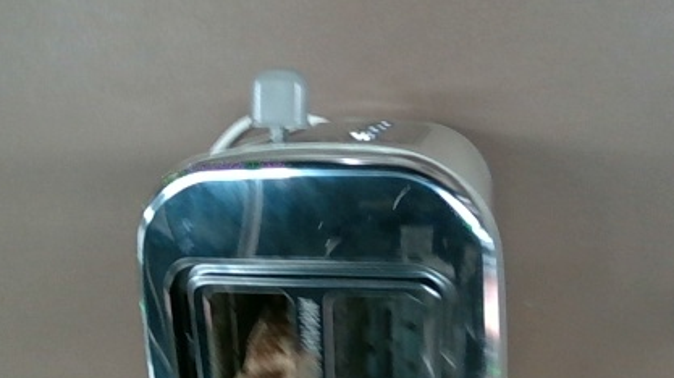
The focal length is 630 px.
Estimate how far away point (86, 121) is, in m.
0.441
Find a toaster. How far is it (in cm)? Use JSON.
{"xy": [458, 215], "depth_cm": 22.9}
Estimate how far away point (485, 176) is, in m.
0.357
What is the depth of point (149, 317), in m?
0.268
